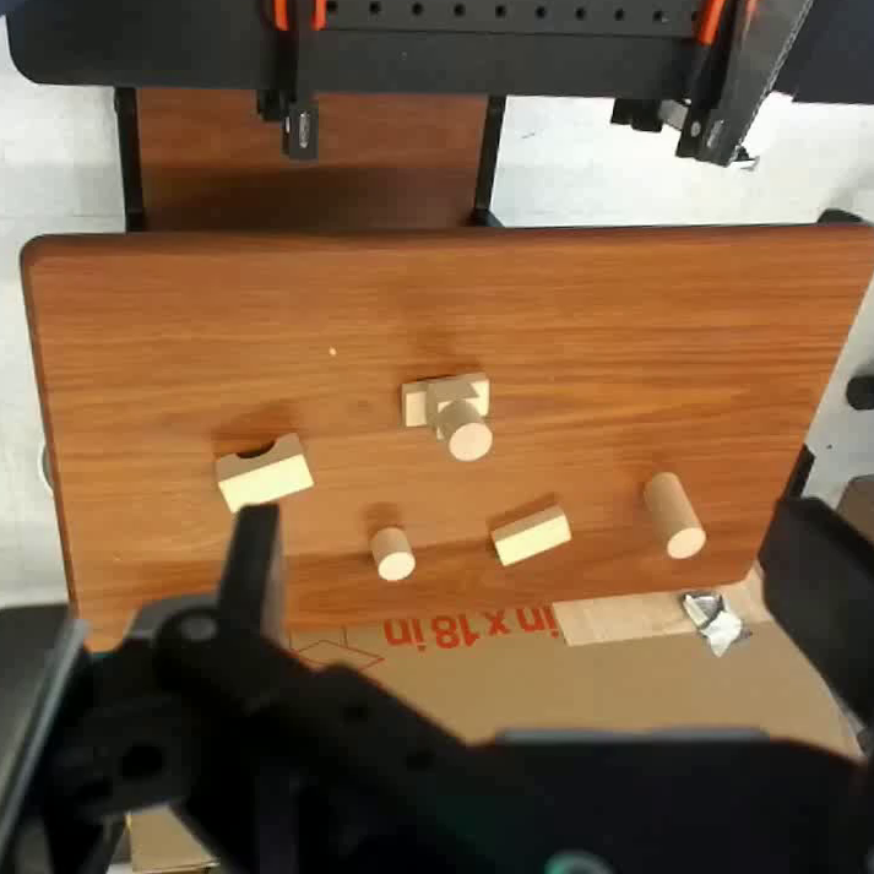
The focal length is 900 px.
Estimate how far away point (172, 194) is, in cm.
76.7
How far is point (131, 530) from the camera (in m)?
0.667
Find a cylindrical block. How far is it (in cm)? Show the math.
Pixel: (679, 528)
Edges: (654, 477), (692, 554)
Apparent size = √((692 − 654)² + (554 − 477)²) = 86 px
Real size ≈ 7.4 cm
Depth = focal length × real size ÷ apparent size = 900 × 7.4 ÷ 86 = 77.4 cm
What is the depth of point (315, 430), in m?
0.654
